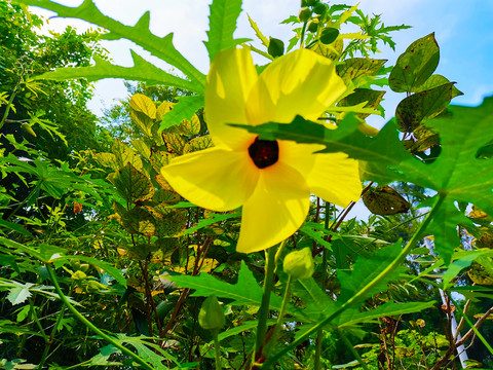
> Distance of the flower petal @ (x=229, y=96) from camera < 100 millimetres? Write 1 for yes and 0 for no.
0
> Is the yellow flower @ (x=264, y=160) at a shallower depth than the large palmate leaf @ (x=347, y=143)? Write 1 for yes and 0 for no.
0
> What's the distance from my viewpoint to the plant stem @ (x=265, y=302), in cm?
The plant stem @ (x=265, y=302) sits about 29.3 centimetres away.
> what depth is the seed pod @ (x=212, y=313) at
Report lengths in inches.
13.2 inches, roughly.
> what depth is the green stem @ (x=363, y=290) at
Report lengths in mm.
288 millimetres from the camera.
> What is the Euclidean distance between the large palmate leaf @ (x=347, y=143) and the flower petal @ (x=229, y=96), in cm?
About 8.5 centimetres.
